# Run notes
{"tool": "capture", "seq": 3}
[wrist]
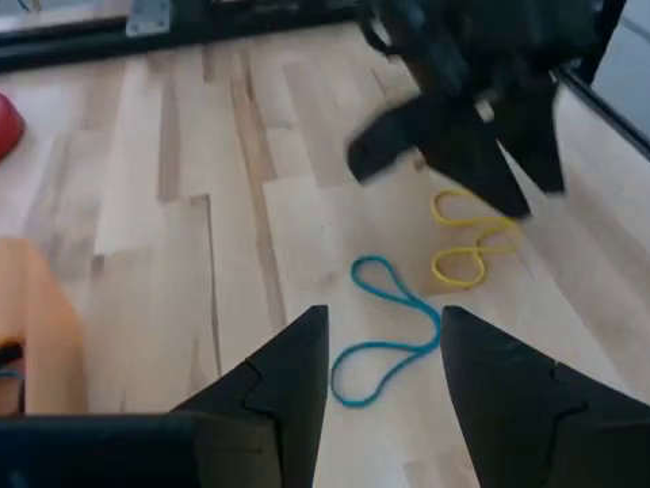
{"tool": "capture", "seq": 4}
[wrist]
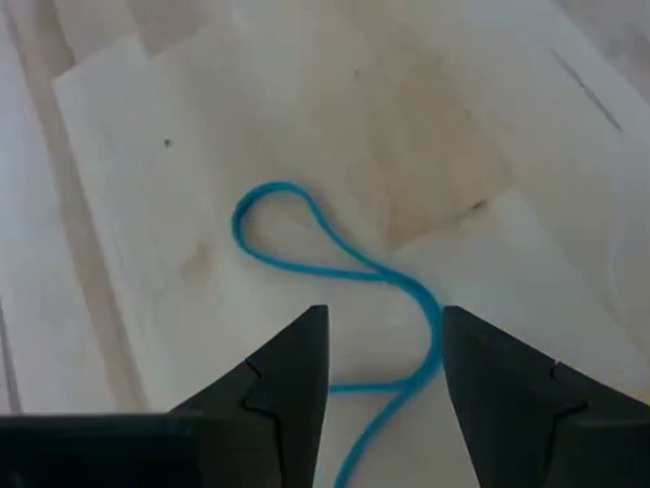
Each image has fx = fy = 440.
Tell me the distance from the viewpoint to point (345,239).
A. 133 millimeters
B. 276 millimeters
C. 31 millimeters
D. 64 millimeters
A
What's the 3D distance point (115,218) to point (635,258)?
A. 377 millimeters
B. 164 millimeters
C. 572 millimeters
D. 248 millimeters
B
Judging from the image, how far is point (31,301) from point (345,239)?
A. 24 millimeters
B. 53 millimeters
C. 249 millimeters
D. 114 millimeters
D
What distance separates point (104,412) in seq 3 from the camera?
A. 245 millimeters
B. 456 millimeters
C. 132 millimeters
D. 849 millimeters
A
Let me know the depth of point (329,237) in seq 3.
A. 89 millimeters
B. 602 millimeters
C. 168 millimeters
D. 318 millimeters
D
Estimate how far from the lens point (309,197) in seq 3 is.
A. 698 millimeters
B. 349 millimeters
B
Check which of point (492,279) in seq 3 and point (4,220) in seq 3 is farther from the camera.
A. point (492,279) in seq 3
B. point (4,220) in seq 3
B
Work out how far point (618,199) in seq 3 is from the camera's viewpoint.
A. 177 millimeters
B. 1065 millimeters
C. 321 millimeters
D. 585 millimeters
C
